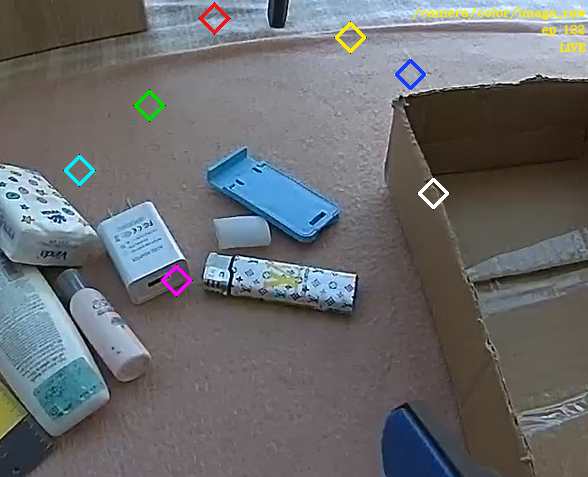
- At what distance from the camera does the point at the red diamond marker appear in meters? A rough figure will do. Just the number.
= 0.47
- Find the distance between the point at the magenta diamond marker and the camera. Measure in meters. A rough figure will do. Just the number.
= 0.30
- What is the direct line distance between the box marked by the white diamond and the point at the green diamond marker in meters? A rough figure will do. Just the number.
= 0.23
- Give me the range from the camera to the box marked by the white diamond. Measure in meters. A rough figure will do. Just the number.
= 0.26
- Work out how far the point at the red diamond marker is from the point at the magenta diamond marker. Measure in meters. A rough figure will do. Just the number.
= 0.28
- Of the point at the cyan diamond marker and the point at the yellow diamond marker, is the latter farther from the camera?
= Yes
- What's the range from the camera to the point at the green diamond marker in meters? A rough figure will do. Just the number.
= 0.39
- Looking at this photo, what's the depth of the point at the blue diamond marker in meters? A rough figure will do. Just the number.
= 0.41
